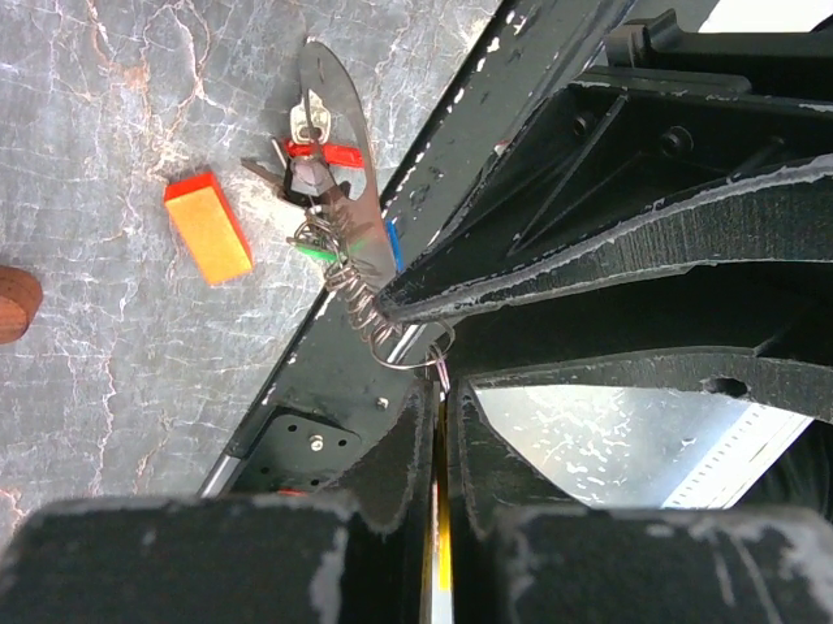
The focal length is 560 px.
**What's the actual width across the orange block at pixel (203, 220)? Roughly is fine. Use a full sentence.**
The orange block at pixel (203, 220) is approximately 27 mm in width.

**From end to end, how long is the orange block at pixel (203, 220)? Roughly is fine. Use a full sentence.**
Along its longest axis, the orange block at pixel (203, 220) measures 54 mm.

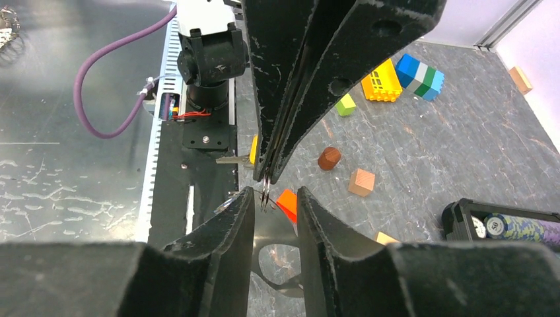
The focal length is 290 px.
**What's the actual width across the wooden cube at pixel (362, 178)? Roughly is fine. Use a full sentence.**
The wooden cube at pixel (362, 178) is approximately 36 mm in width.

